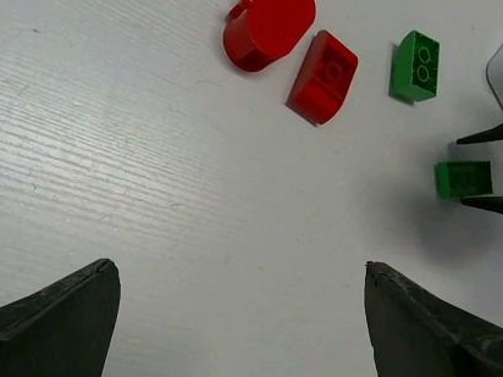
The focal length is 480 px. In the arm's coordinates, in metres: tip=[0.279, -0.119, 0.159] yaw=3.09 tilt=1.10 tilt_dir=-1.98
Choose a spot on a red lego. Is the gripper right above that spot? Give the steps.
Red lego: pixel (327, 72)
Spot straight below the gripper: (106, 269)
Offset right in the image ≈ 0.146 m
Offset up in the image ≈ 0.140 m
Image right, in the arm's axes = (cos(yaw), sin(yaw)) = (cos(3.09), sin(3.09)) = (-0.999, 0.052)
Image up, in the arm's axes = (-sin(yaw), cos(yaw)) = (-0.052, -0.999)
Move = offset right × image right + offset up × image up = 0.146 × (-0.999, 0.052) + 0.140 × (-0.052, -0.999) = (-0.153, -0.132) m
New position = tip + move = (0.279, -0.119) + (-0.153, -0.132) = (0.126, -0.251) m
Length of the move = √((-0.153)² + (-0.132)²) = 0.202 m
Lined up (within 0.02 m)? 0.202 ≥ 0.02, so no
